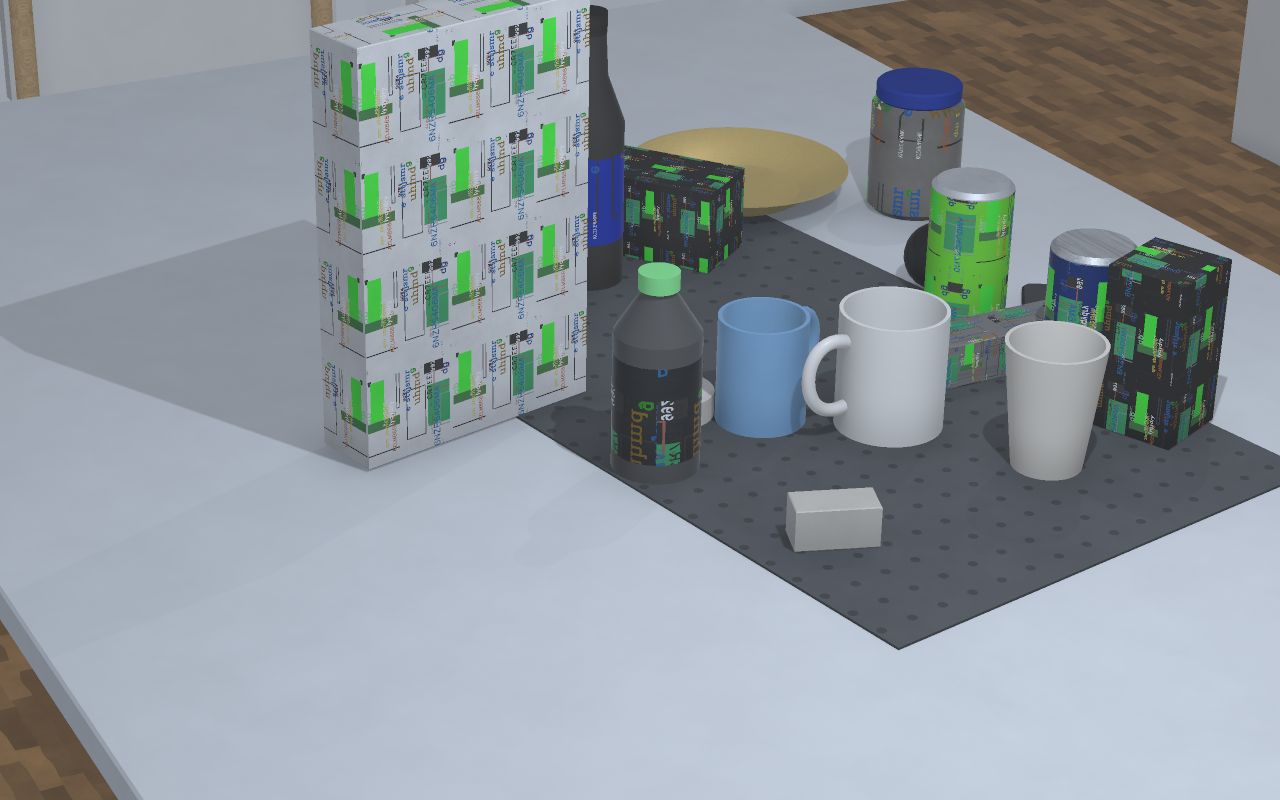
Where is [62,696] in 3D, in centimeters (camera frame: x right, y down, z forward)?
(-36.0, 18.5, 169.1)

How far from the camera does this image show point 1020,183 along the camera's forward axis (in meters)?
2.48

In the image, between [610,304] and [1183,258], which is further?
[610,304]

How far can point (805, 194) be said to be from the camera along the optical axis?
2.42 meters

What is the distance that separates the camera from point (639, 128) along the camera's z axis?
8.500 ft

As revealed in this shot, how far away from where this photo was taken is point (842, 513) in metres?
1.84

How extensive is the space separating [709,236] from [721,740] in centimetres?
70.7

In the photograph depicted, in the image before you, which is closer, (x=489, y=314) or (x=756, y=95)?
(x=489, y=314)

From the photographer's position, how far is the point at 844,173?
7.947 feet

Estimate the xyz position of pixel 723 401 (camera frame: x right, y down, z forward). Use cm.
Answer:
(6.2, 0.1, 200.6)

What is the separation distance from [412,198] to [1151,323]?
0.54m

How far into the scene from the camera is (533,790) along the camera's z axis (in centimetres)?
158.9

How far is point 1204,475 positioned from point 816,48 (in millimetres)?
977

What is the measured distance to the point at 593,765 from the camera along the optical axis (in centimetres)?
161.4

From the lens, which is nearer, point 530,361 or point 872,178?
point 530,361

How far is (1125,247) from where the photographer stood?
2.02 m

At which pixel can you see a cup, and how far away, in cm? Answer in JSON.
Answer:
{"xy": [1052, 395], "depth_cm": 191.0}

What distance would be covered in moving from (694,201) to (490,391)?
1.106 ft
